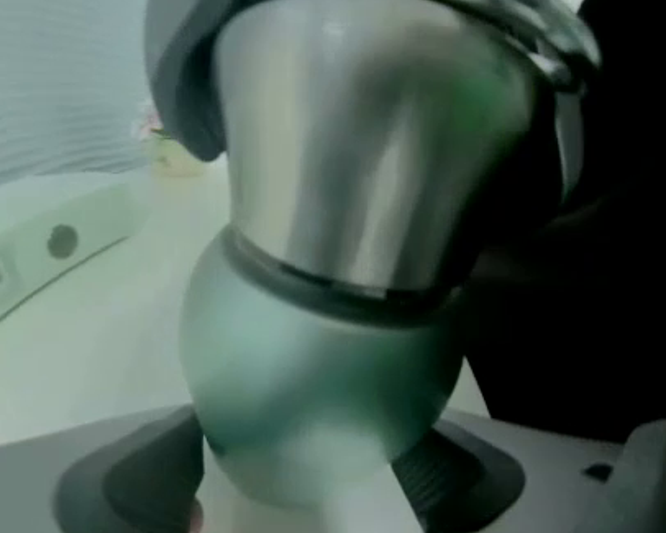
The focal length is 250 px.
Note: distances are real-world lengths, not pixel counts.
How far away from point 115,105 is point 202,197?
0.35m

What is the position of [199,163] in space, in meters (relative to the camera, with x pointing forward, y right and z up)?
(0.460, -0.276, 0.226)

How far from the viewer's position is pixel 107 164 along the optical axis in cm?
39.9

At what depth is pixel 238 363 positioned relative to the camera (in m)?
0.04

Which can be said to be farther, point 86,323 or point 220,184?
point 220,184

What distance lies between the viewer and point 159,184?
0.39 meters

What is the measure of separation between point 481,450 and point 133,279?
22.9 cm

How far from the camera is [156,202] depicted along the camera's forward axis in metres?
0.31

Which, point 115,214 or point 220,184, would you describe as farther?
point 220,184

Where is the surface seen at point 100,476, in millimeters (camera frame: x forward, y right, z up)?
(25, -43, -40)

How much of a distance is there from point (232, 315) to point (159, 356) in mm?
112

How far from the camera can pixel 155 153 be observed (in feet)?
1.34

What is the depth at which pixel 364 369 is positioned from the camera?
0.04 metres

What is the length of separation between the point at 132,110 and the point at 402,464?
73.6 cm

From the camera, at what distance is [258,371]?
0.04 m

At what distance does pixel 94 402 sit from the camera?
0.254 feet

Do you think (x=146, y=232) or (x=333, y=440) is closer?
(x=333, y=440)

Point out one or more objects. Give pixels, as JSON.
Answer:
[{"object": "brushed-steel travel cup", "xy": [360, 146]}]
